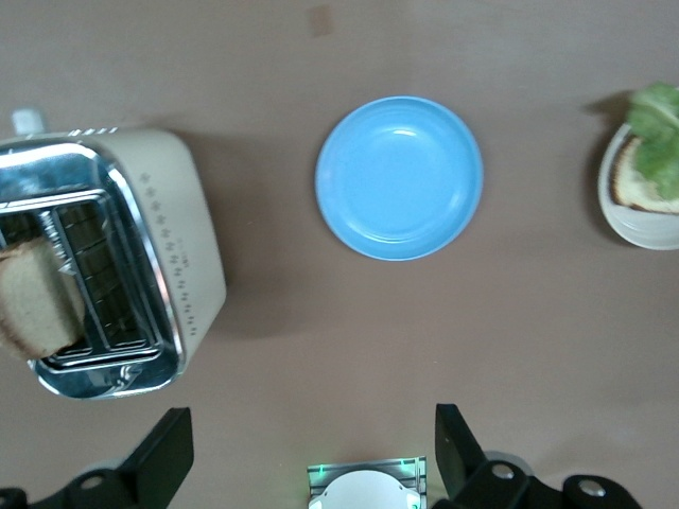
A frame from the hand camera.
If you stood in front of the camera facing into its lens, which hand would be on the side of the toaster: right or left?
a: left
b: right
Answer: b: right
To centre the toaster in the photo, should the camera be panned left or right?
a: left
b: right
Answer: a: left
